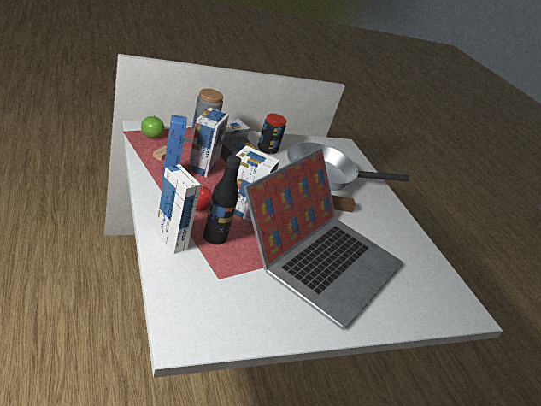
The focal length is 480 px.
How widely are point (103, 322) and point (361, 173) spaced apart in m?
1.03

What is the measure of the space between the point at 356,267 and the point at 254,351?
39.0 cm

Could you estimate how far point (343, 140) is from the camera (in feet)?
5.97

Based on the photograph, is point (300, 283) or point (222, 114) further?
point (222, 114)

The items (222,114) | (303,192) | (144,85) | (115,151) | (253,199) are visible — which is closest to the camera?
(253,199)

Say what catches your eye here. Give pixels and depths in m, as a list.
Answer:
- laptop (314,242): 1.257 m
- block (344,203): 1.417 m
- box (177,208): 1.044 m

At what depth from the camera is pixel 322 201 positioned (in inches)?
51.87

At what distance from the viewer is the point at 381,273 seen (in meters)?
1.22

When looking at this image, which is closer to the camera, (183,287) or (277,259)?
(183,287)

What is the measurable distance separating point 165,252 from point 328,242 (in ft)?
1.41

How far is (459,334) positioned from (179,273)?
670 mm

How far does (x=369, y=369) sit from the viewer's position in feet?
6.01

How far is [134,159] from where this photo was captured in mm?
1368

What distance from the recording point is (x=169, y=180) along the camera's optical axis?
3.413 feet

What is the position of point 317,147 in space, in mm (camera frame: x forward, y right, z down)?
(1644, 161, -190)

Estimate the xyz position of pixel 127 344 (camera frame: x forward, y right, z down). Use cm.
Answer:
(164.9, -49.0, 48.7)

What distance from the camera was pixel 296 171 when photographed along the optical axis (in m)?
1.23

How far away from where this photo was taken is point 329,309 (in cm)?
107.5
